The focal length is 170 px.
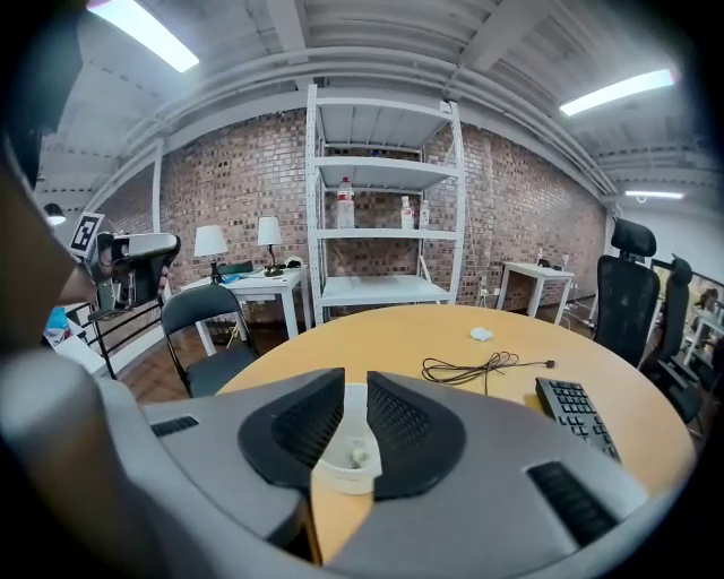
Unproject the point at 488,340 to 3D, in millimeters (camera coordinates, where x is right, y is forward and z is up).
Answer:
(322, 367, -132)

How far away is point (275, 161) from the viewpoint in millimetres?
1299

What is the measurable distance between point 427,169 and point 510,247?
1624 mm

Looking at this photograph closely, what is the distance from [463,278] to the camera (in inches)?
67.65

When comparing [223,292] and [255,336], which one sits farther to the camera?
[255,336]

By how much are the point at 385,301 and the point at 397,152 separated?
4.522 feet

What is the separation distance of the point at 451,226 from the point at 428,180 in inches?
26.94

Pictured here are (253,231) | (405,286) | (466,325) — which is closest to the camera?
(466,325)

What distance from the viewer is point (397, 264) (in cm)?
163.1

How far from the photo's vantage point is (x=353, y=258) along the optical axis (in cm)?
159.1

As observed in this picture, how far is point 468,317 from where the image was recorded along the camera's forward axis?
1.630 ft

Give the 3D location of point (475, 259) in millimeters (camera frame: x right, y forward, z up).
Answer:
(1254, 1663, 323)

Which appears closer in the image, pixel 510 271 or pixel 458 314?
pixel 458 314

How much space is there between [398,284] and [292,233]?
1083 millimetres

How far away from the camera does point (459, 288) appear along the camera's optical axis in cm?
175.1

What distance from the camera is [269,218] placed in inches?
36.79

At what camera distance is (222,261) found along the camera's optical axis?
60.91 inches

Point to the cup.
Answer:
(329,460)
